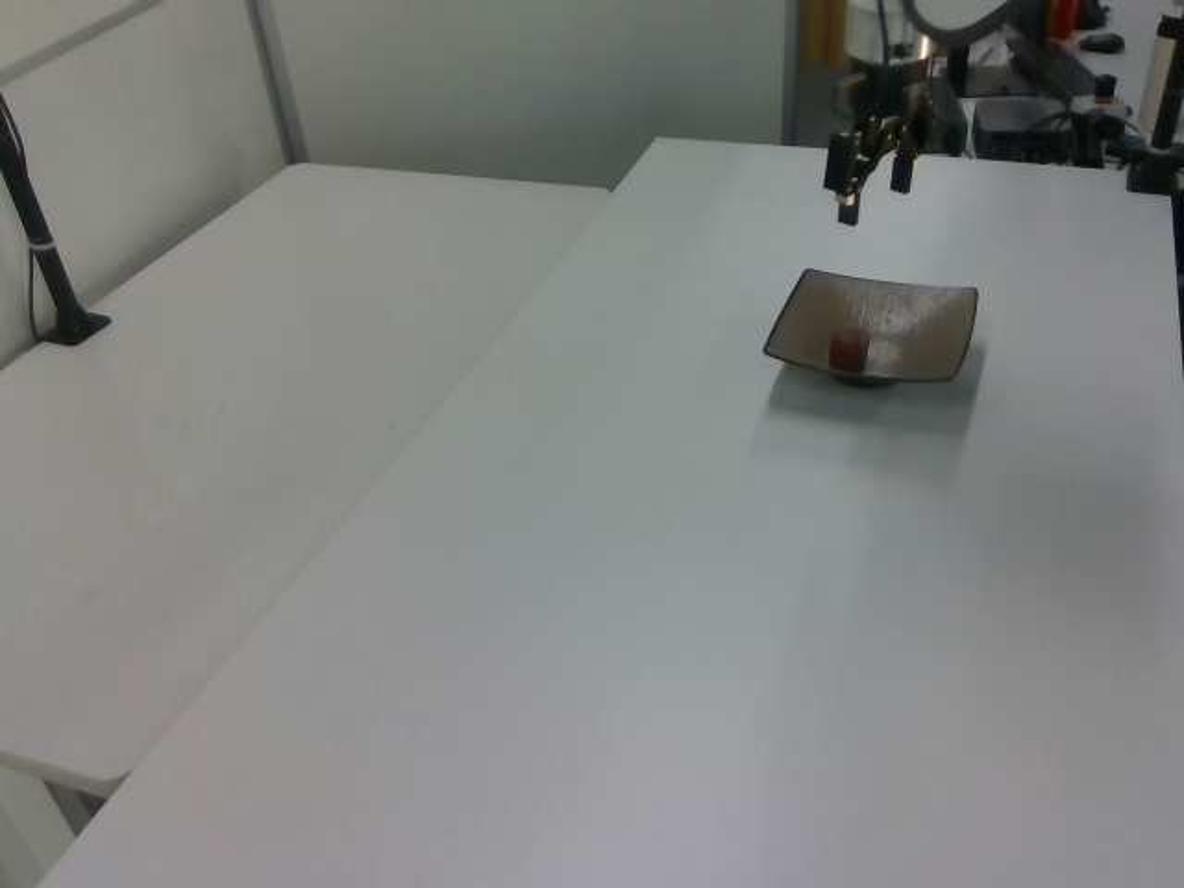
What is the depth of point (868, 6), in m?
1.05
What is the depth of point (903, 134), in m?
1.15
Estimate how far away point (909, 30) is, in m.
1.05
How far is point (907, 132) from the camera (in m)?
1.15
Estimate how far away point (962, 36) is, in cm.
93.9
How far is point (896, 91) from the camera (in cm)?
109.1
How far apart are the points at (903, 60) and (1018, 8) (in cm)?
16.3
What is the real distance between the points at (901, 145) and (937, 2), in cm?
26.8
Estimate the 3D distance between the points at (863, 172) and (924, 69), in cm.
11.2
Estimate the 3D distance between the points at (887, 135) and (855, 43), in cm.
10.2
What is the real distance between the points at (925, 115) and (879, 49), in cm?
14.3
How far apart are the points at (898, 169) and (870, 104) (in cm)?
13.0
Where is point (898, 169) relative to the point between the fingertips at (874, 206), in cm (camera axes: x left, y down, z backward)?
-2.8, -4.1, -0.8
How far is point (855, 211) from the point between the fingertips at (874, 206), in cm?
5.2
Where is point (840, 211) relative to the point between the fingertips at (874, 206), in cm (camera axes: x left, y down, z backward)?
4.3, 1.3, 3.5
